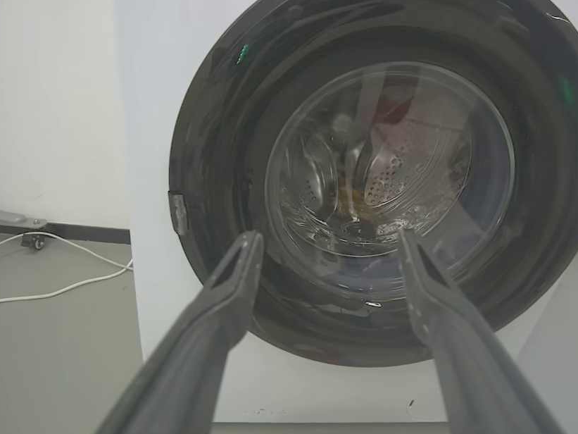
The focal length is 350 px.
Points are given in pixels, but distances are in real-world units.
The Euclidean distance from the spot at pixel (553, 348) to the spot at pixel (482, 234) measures 0.66 m.
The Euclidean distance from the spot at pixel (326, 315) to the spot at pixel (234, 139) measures 0.27 m.
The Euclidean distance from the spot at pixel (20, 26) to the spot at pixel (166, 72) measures 0.83 m.
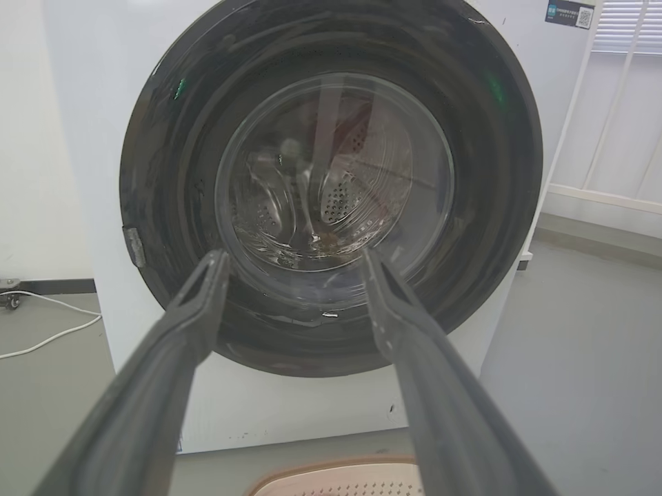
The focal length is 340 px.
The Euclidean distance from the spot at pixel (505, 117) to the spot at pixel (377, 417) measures 0.54 m.
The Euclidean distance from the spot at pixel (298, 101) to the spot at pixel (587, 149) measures 1.58 m.
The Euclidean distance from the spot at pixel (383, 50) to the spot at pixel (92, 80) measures 0.29 m.
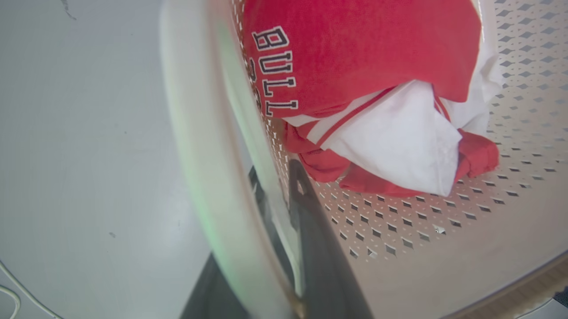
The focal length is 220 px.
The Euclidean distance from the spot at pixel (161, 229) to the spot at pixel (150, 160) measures 0.14 m.
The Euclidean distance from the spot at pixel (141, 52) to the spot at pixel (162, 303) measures 0.52 m.
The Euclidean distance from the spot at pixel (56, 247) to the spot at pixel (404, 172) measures 0.60 m.
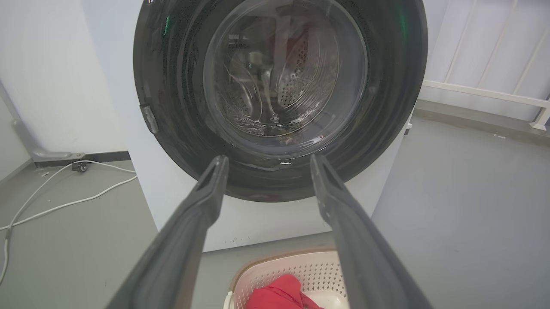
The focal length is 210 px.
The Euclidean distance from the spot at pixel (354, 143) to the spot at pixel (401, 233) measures 0.42 m.
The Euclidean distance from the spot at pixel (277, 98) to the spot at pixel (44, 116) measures 1.11 m.
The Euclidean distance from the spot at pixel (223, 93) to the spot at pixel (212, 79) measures 0.04 m.
